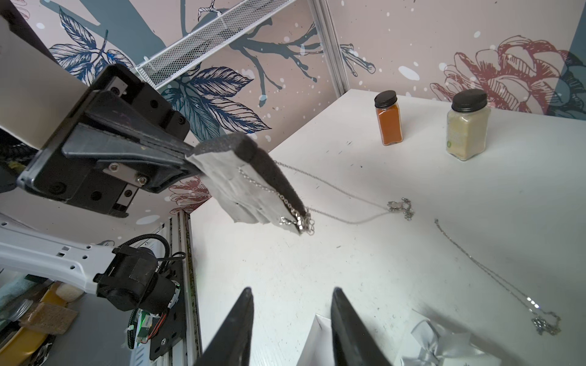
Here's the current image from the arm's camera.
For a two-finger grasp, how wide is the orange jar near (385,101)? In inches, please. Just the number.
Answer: 1.7
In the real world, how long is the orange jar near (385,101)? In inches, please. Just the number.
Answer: 4.3
